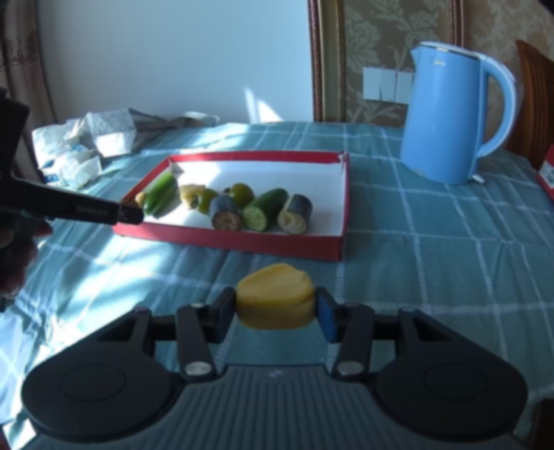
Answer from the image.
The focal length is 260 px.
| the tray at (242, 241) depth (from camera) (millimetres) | 267 |
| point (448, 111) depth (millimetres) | 301 |
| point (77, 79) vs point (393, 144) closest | point (393, 144) |
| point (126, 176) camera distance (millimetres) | 470 |
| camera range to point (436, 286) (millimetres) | 222 |
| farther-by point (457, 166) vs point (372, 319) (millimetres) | 257 |
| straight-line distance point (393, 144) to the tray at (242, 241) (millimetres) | 390 |
